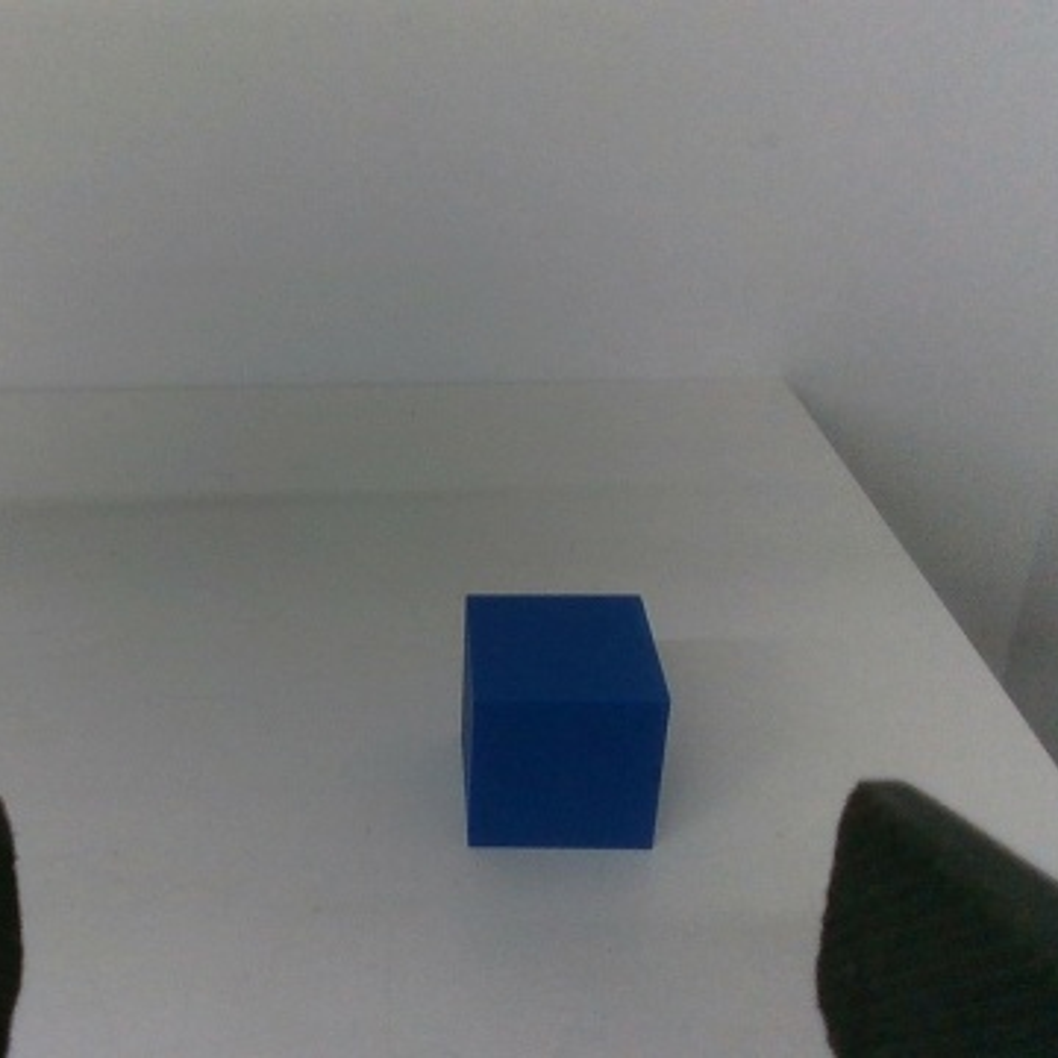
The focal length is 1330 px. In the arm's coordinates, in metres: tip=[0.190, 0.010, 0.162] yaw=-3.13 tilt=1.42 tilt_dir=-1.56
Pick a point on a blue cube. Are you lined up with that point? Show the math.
Blue cube: at (562, 721)
Where the gripper would land if lowered vertically: below the image
Offset right in the image ≈ 0.047 m
Offset up in the image ≈ 0.179 m
Image right, in the arm's axes = (cos(yaw), sin(yaw)) = (cos(-3.13), sin(-3.13)) = (-1.000, -0.012)
Image up, in the arm's axes = (-sin(yaw), cos(yaw)) = (0.012, -1.000)
Move = offset right · image right + offset up · image up = 0.047 · (-1.000, -0.012) + 0.179 · (0.012, -1.000) = (-0.045, -0.180) m
New position = tip + move = (0.190, 0.010) + (-0.045, -0.180) = (0.145, -0.170) m
Distance to move = √((-0.045)² + (-0.180)²) = 0.186 m
Lined up (within 0.02 m)? 0.186 ≥ 0.02, so no
